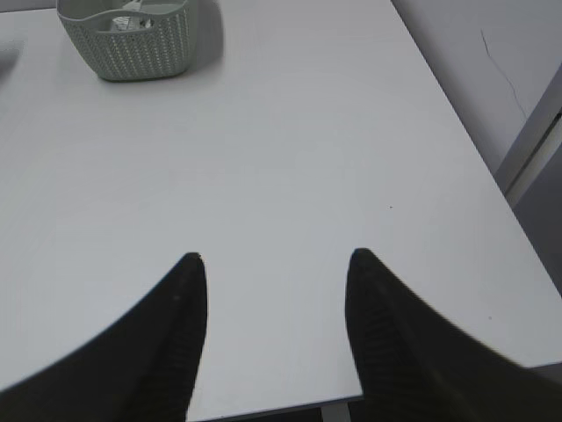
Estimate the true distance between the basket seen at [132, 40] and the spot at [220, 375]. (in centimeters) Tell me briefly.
Somewhere around 36.0 cm.
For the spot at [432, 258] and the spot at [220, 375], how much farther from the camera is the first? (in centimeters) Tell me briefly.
Just about 5.8 cm.
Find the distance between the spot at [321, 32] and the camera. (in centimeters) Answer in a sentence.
It's about 59.1 cm away.
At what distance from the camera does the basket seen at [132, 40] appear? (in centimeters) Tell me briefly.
Maybe 47.4 cm.
